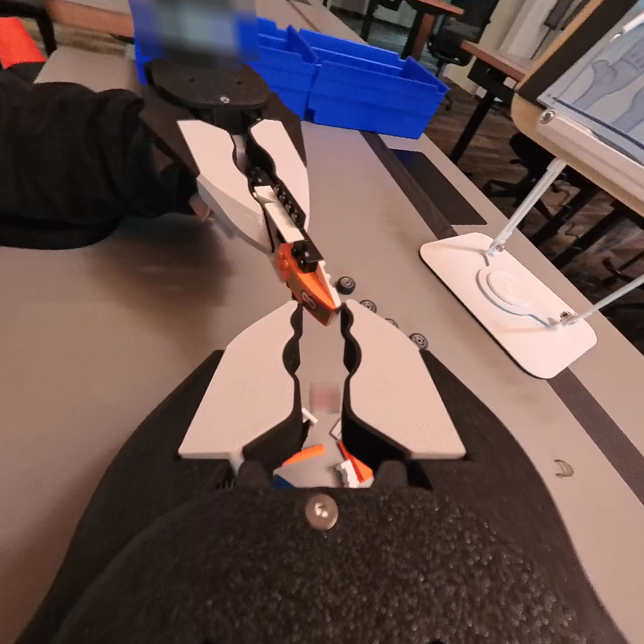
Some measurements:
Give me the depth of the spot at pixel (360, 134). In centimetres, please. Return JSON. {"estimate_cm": 58.5}
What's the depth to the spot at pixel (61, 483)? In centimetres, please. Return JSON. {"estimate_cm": 16.8}
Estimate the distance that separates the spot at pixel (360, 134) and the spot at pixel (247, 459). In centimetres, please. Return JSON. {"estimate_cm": 68.8}
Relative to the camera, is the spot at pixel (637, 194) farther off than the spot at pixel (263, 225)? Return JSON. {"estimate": true}
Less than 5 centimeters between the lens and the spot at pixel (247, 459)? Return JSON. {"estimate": false}
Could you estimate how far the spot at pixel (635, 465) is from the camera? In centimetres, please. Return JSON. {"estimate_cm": 26.6}
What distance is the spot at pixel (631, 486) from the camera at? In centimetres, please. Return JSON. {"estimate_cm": 25.2}
